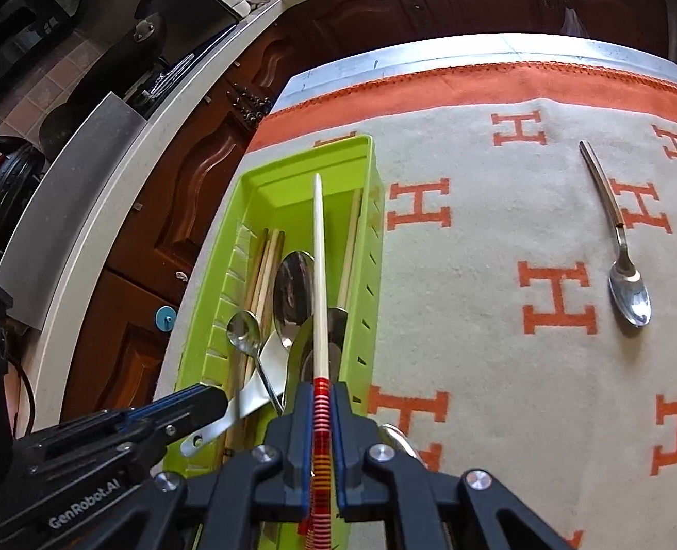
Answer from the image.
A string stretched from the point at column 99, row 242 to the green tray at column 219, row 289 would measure 0.215m.
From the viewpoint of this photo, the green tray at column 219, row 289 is 0.214m away.
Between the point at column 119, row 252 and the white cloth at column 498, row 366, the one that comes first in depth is the white cloth at column 498, row 366.
